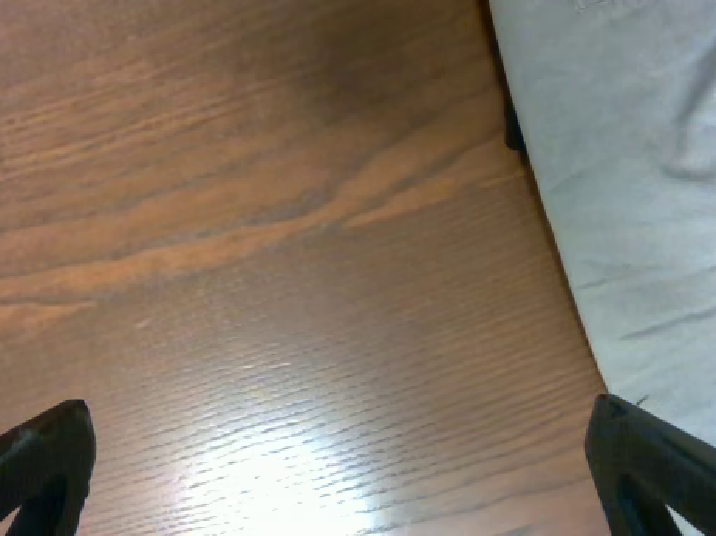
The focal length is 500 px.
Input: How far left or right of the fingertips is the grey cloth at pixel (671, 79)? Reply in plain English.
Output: Compared with the fingertips, the grey cloth sits off to the side by 15.2 centimeters to the right.
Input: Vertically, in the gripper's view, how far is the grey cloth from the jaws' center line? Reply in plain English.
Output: The gripper's vertical error to the grey cloth, expressed in its own frame, is 5.0 centimeters up.
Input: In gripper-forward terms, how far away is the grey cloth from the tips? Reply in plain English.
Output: The approach-axis offset between the TCP and the grey cloth is 16.9 centimeters.
